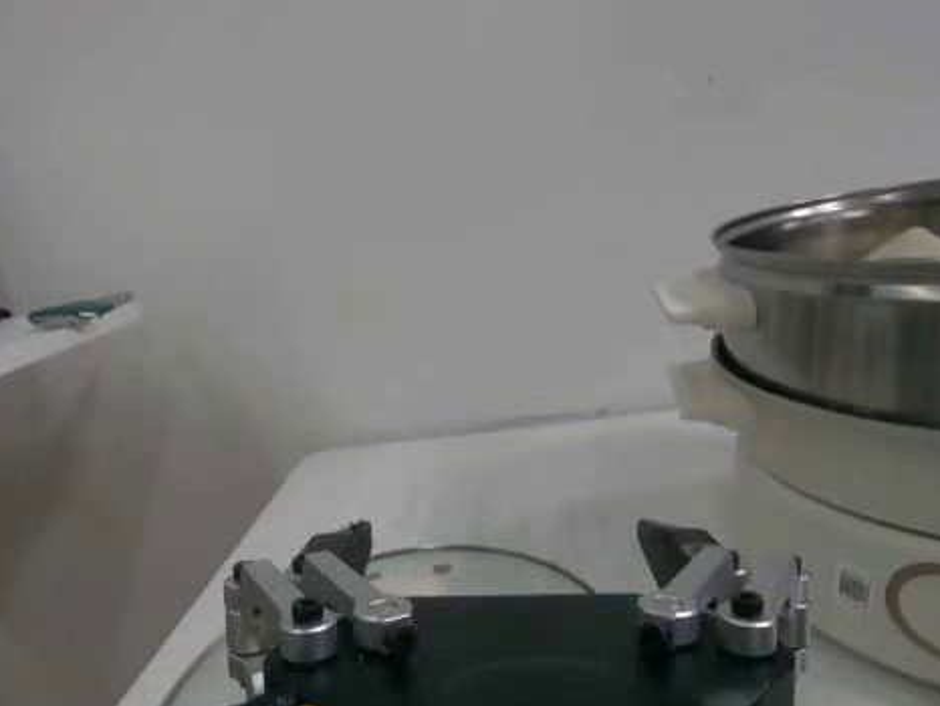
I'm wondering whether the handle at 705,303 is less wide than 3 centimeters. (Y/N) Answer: N
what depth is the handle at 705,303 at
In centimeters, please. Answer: around 36.2 centimeters
